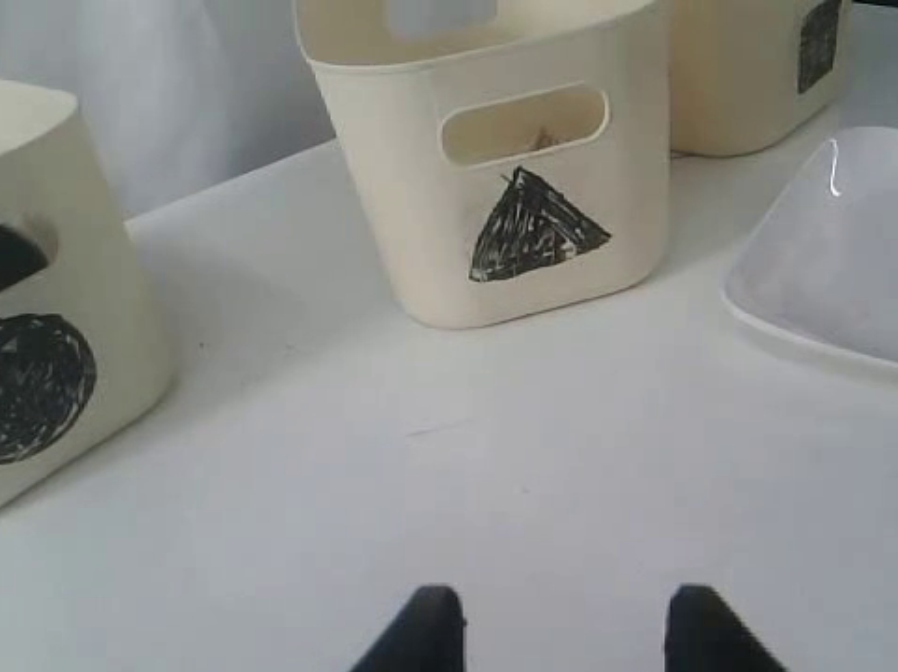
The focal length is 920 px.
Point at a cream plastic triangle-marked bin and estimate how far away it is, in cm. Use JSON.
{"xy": [506, 140], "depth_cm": 66.3}
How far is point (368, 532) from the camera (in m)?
0.374
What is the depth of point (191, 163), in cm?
76.4
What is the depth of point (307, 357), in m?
0.499
